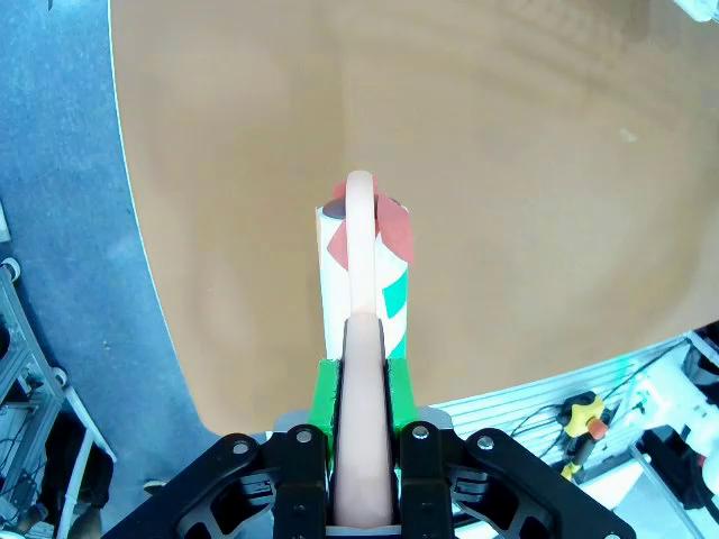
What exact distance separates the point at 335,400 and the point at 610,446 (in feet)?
3.849

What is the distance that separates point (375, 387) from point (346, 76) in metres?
0.311

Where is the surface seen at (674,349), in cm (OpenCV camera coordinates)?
(78.7, 18.5, 78.9)

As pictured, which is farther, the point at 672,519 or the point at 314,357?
the point at 672,519

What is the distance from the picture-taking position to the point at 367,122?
368 mm

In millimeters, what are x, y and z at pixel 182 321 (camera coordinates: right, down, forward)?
(-196, 51, 422)

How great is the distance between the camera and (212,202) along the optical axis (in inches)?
14.71

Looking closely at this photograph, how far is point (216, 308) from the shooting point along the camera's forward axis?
1.389 ft

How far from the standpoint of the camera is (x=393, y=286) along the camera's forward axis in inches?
6.74

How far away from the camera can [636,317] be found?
56.8 cm

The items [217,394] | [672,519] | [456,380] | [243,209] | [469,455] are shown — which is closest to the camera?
[469,455]

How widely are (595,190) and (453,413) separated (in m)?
0.439

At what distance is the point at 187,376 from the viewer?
0.453 m

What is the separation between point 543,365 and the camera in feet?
1.847

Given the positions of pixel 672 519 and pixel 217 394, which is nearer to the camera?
pixel 217 394

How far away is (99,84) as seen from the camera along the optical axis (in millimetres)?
843

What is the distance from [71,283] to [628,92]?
1.424 metres

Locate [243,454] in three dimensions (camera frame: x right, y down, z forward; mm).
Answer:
(-30, 47, 97)

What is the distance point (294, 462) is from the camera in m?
0.095

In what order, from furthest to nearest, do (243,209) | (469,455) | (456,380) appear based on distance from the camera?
(456,380) → (243,209) → (469,455)

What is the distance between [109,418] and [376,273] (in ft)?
5.231

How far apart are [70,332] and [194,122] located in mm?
1185

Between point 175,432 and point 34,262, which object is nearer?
point 34,262
